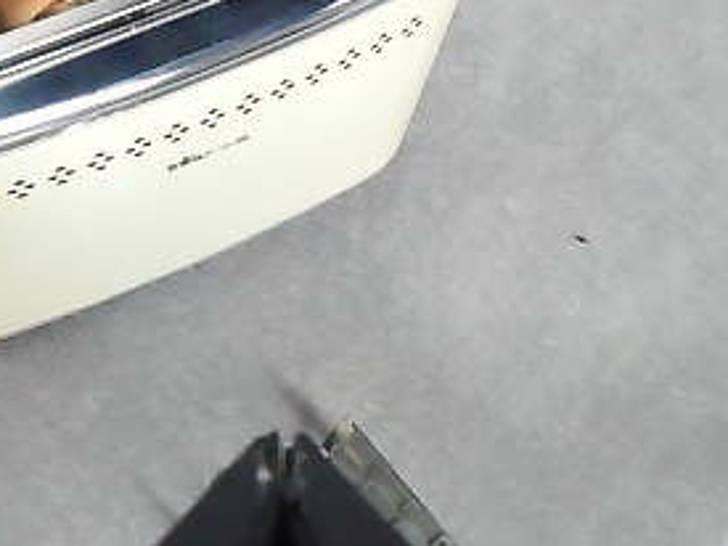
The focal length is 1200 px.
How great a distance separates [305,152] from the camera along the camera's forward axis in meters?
0.467

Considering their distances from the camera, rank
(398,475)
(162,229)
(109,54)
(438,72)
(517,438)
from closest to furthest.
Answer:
(109,54)
(162,229)
(398,475)
(517,438)
(438,72)

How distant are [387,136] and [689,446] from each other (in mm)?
189

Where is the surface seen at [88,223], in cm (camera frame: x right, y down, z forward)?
(-9.7, -1.7, 41.8)

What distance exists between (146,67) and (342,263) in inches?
8.13

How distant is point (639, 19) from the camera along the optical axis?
620mm

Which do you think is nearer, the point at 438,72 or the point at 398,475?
the point at 398,475

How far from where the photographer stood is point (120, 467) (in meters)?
0.492

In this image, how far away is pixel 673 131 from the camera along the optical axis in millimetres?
598

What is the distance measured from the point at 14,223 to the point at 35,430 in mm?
132

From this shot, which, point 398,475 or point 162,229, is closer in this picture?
point 162,229

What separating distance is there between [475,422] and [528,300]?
6.4 centimetres

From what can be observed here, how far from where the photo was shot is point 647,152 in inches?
23.28

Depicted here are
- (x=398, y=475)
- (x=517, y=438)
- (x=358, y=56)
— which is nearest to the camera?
(x=358, y=56)

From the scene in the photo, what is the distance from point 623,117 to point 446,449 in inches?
7.61

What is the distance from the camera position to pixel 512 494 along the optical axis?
517 mm

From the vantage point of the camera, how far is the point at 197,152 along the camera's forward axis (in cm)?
41.0

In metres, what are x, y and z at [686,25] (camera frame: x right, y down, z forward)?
(0.164, -0.127, 0.624)

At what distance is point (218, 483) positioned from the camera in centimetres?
11.6

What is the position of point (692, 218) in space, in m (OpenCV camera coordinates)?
(0.155, -0.026, 0.582)

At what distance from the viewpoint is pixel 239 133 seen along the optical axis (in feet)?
1.355

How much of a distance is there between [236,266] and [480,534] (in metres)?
0.155

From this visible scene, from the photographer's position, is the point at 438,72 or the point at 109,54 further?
the point at 438,72
